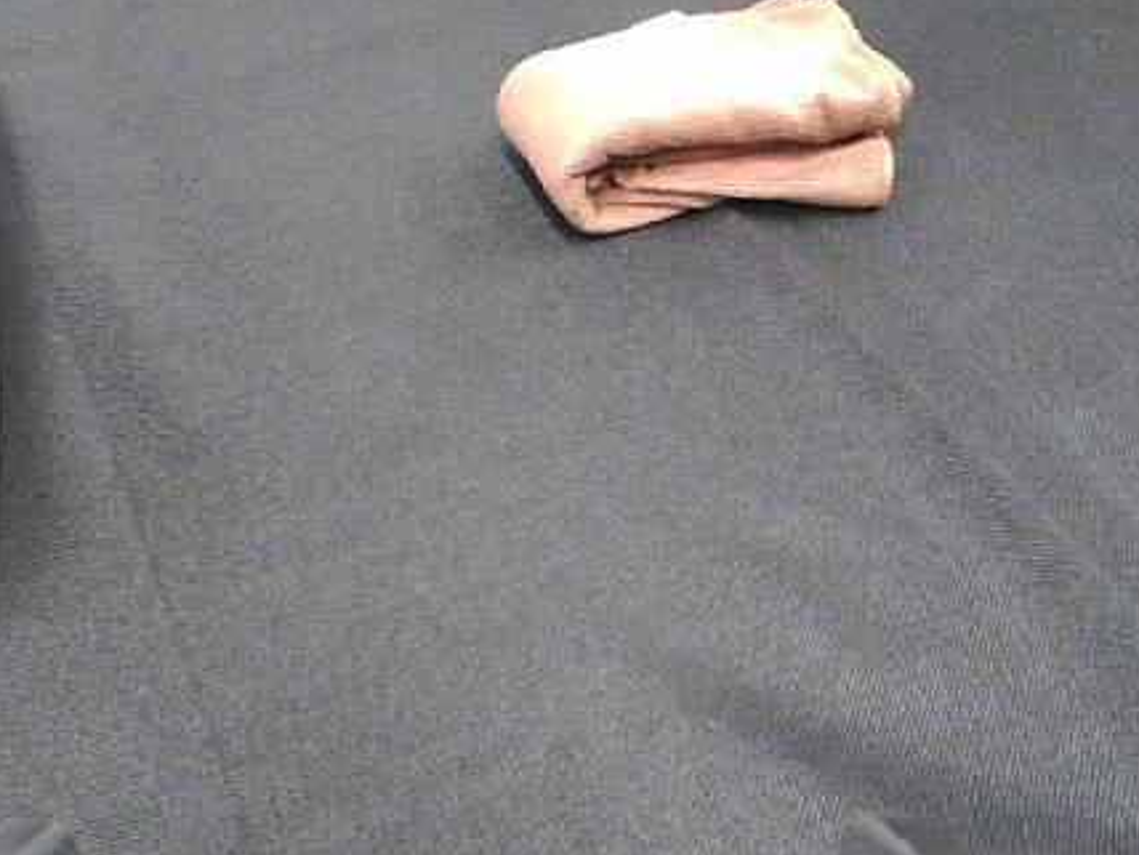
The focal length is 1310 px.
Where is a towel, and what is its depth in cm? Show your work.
Pixel: (679, 113)
Edges: (508, 130), (910, 90)
Size in pixels = sqrt((910 - 508)**2 + (130 - 90)**2) = 404 px
Real size ~ 16.9 cm
Depth = focal length * real size / size in pixels = 1310 * 16.9 / 404 = 54.8 cm
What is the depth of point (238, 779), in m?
0.418
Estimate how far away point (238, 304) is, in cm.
56.0
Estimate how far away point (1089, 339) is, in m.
0.505
